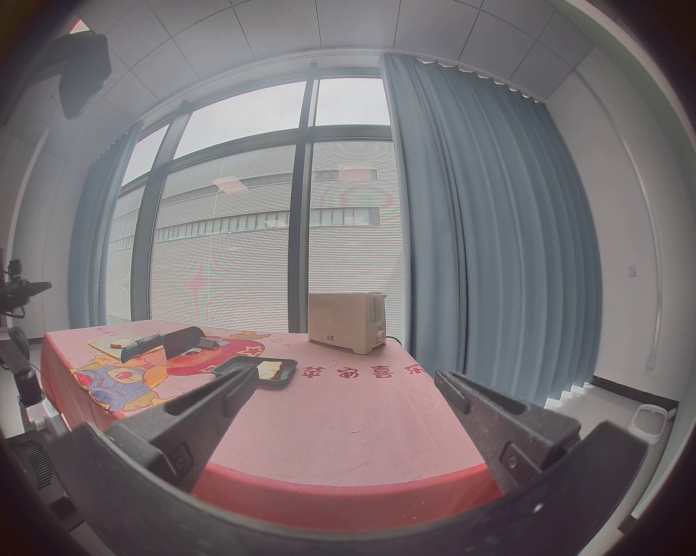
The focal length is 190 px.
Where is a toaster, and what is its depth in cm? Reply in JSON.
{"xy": [347, 320], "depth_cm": 49.9}
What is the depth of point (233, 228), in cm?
108.4
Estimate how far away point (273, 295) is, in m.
1.05
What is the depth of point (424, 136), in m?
0.81
